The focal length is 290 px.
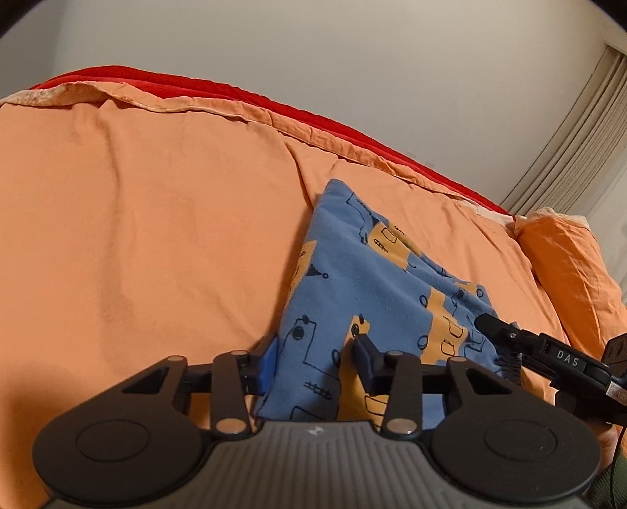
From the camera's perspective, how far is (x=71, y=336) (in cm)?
10.7

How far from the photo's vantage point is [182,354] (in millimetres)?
134

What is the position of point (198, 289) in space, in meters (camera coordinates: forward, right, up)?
(0.163, -0.071, -0.009)

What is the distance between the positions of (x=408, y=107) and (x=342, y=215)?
1.447 meters

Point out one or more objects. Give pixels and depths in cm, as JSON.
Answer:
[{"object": "orange-sheeted bed", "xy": [149, 234], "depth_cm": 16.9}, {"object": "orange pillow", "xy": [568, 266], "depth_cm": 43.4}, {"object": "blue patterned fleece pants", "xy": [376, 297], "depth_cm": 19.0}]

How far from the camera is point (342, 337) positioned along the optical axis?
160mm

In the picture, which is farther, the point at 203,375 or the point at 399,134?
the point at 399,134

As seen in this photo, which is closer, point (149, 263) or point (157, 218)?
point (149, 263)

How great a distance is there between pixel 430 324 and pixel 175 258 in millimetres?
177

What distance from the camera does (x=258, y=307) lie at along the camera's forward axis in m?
0.176

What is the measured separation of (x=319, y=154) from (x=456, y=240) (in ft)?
0.750

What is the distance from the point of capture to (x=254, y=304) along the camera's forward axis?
0.577 feet

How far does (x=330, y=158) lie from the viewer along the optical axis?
0.368m

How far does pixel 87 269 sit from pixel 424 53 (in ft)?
5.139

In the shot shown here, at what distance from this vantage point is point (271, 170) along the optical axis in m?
0.282

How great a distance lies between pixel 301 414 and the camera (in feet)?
0.417

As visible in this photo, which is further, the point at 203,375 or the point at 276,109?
the point at 276,109

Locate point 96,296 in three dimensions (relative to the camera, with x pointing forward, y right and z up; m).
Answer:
(0.127, -0.122, -0.012)
